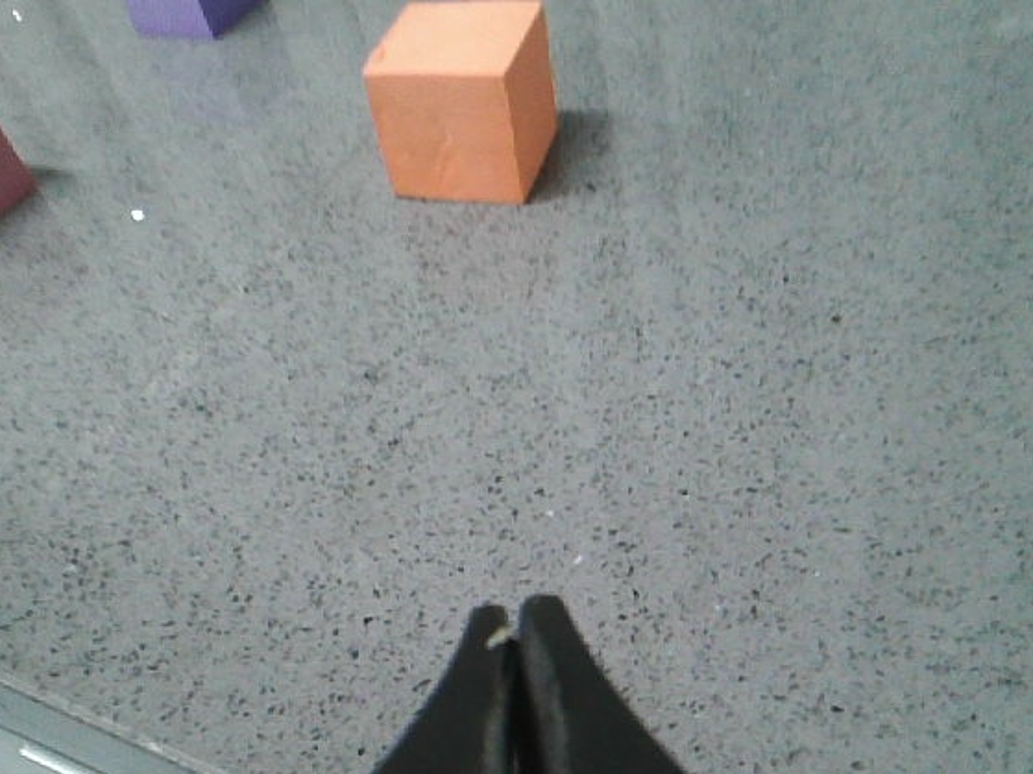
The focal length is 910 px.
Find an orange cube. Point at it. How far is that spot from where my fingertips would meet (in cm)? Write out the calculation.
Where the fingertips would meet: at (536, 671), depth ~ 11.7 cm
Orange cube: at (459, 74), depth ~ 35.5 cm
Ahead = object depth - fingertip depth = 35.5 - 11.7 = 23.8 cm
Right of the fingertips ~ -2.4 cm
Down from the fingertips ~ -16.7 cm
Distance = sqrt(ahead**2 + right**2 + down**2) = sqrt(23.8**2 + (-2.4)**2 + (-16.7)**2) = 29.2 cm
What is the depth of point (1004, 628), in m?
0.240
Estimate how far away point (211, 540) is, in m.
0.298
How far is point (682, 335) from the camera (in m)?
0.329
